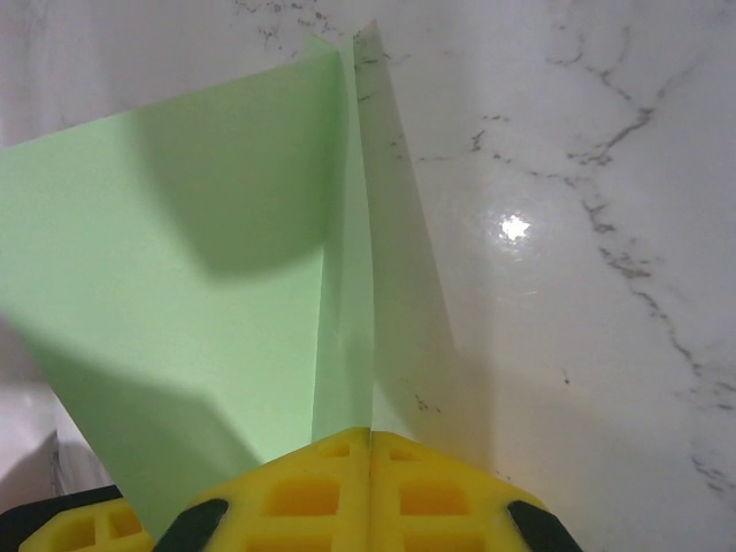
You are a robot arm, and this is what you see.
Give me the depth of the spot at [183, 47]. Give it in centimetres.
about 16.4 centimetres
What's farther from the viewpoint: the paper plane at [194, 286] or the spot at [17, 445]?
the spot at [17, 445]
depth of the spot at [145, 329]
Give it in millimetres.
about 111 millimetres
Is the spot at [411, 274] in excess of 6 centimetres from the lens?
yes
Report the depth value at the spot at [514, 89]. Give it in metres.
about 0.071 metres
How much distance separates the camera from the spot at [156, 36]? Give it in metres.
about 0.182 metres
